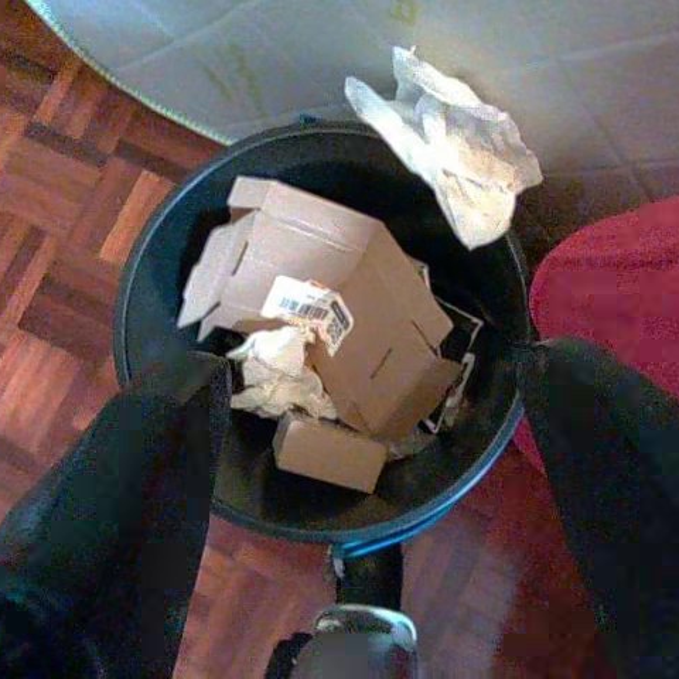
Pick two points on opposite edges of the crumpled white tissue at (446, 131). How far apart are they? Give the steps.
Actual size ≈ 13.2 cm
Edge pixels: (393, 67), (513, 212)
Size in the image = √((513 - 393)² + (212 - 67)²) = 188 px
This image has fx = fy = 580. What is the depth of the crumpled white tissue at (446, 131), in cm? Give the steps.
Distance = focal length × actual size / size in the image = 580 × 13.2 / 188 = 40.7 cm
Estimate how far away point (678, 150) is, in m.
0.35
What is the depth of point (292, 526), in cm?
38.4
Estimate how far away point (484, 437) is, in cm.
40.9
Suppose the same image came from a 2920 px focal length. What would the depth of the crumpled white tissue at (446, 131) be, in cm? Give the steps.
Distance = focal length × actual size / size in the image = 2920 × 13.2 / 188 = 205.0 cm
